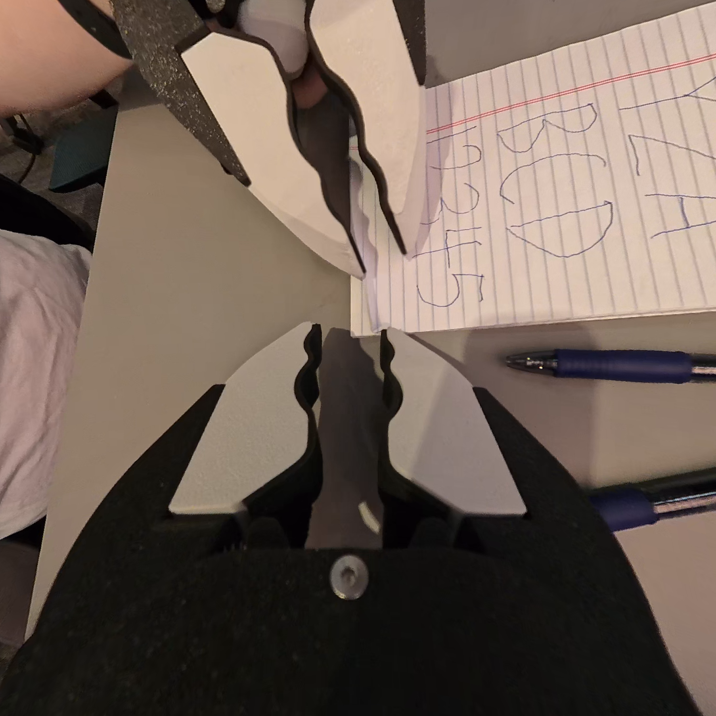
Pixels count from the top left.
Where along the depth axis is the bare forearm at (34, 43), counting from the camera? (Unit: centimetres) Roughly 18.9 cm.
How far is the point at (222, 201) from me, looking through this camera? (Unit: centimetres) It's 19.5 cm away.
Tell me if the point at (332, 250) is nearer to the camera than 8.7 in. yep
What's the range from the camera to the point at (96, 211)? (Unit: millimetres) The point at (96, 211) sits about 1297 mm away.
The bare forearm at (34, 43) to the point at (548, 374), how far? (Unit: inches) The distance is about 13.5 in.
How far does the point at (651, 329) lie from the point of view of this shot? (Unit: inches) Estimated at 4.8 in.
